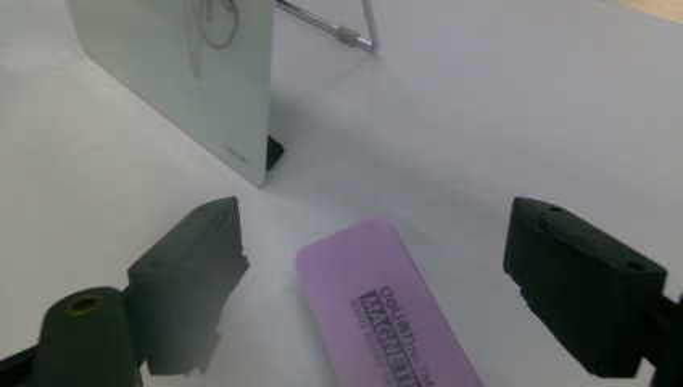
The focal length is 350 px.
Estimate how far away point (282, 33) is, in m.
0.284
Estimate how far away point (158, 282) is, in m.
0.064
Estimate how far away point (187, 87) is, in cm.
20.8
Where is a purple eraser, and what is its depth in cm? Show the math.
Location: (392, 345)
Opposite edges: (325, 346), (432, 298)
Apparent size = √((432 - 325)² + (346 - 298)²) = 117 px
Real size ≈ 5.0 cm
Distance from the camera = focal length · real size / apparent size = 350 · 5.0 / 117 = 15.0 cm
